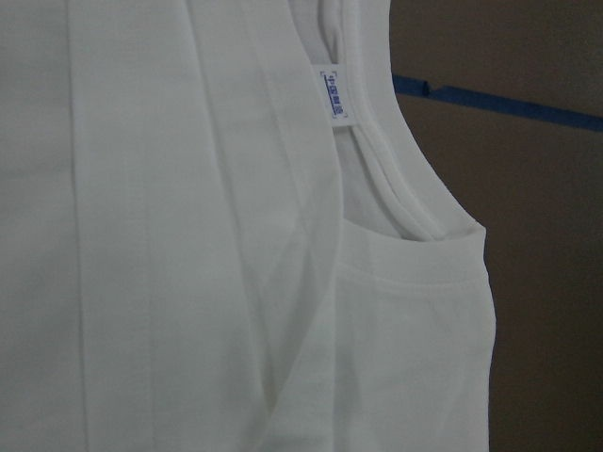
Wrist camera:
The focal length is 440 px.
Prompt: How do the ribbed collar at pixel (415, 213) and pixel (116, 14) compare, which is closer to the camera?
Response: pixel (116, 14)

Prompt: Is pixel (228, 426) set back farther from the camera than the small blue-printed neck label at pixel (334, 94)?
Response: no

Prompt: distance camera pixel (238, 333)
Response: around 17.1cm

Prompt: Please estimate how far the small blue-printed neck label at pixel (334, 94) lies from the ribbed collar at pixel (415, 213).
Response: around 6.9cm

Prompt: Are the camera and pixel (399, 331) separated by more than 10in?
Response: no

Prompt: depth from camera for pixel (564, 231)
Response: around 24.9cm

